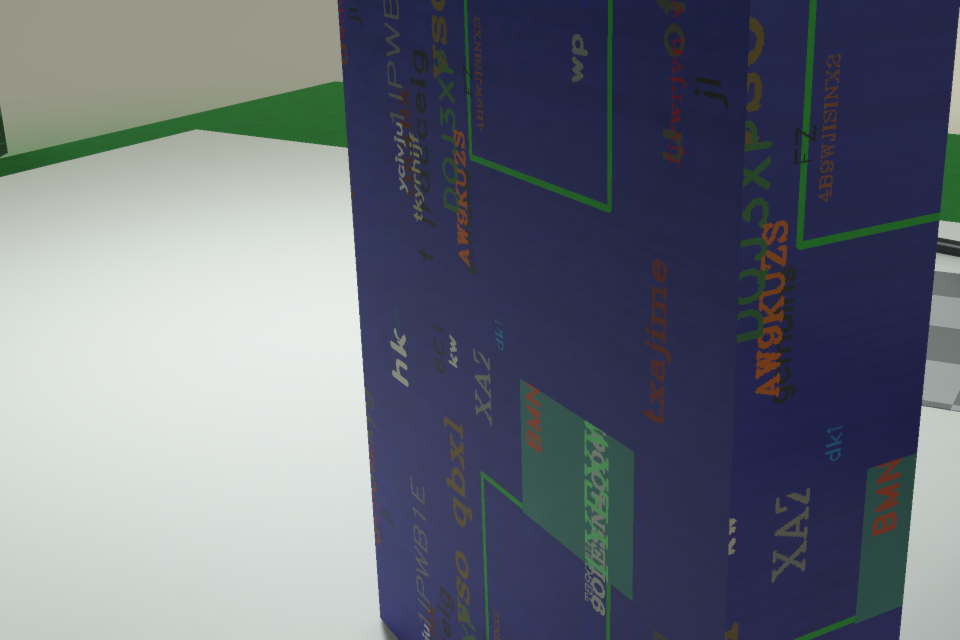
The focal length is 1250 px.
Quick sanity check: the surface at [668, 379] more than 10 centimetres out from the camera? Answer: yes
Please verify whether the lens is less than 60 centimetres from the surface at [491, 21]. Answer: yes
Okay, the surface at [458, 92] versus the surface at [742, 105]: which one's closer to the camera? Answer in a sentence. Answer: It's the surface at [742, 105].
